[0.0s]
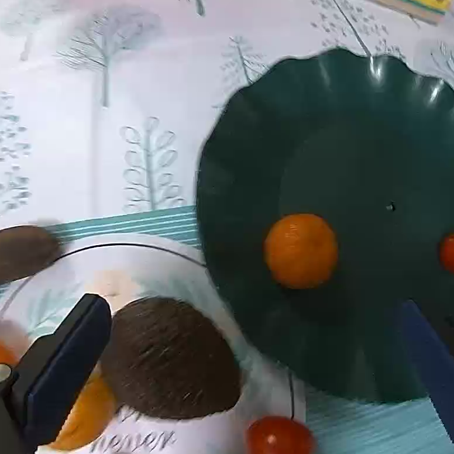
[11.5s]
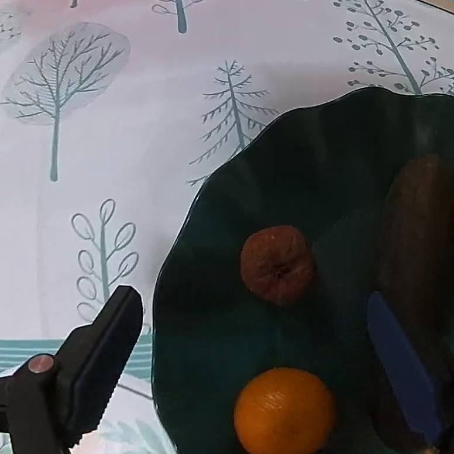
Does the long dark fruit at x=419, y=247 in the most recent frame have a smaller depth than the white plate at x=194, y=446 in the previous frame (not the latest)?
yes
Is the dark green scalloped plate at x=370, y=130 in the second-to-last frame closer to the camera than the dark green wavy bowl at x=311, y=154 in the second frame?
no
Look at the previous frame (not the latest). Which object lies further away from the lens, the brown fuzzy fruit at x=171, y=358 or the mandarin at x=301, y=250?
mandarin
